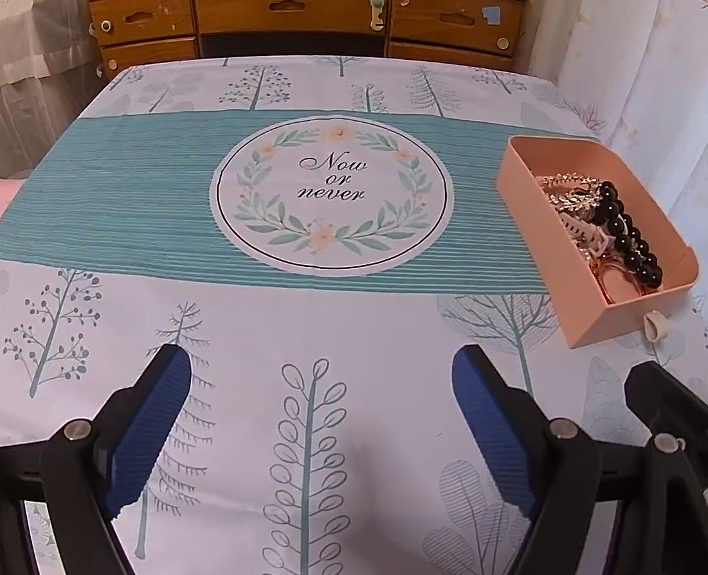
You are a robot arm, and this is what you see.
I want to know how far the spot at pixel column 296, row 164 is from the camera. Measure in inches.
13.0 inches
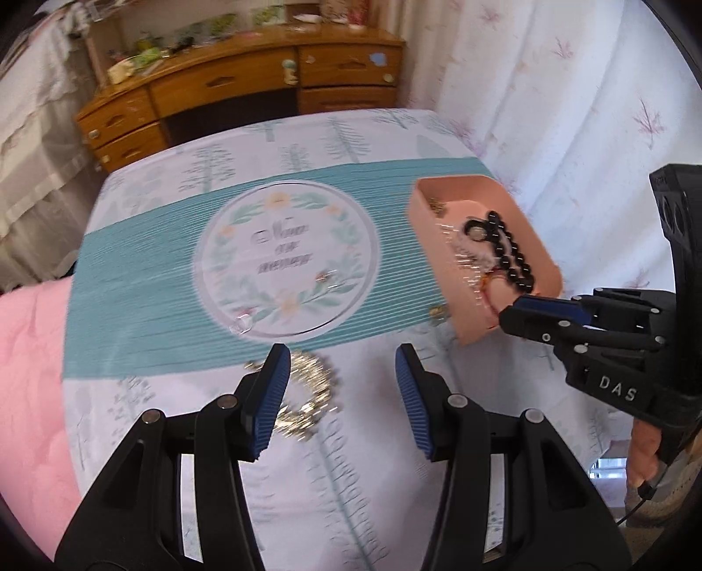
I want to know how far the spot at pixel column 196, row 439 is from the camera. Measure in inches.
2.2 inches
